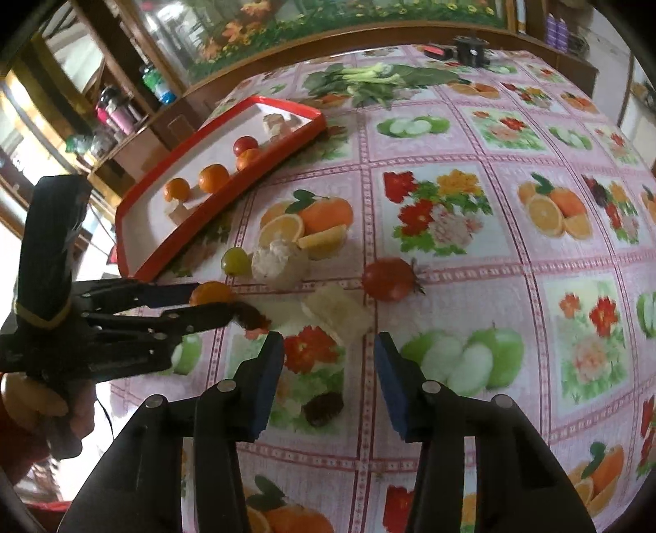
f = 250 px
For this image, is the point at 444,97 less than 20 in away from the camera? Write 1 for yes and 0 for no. 1
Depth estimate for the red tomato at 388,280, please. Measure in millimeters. It's roughly 145 mm from the lens.
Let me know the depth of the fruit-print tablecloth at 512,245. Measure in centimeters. Close to 15.2 cm.
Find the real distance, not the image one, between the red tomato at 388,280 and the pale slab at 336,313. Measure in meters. Close to 0.036 m.
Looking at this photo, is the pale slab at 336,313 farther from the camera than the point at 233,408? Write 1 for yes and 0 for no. 1
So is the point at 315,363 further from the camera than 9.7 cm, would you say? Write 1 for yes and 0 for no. 1
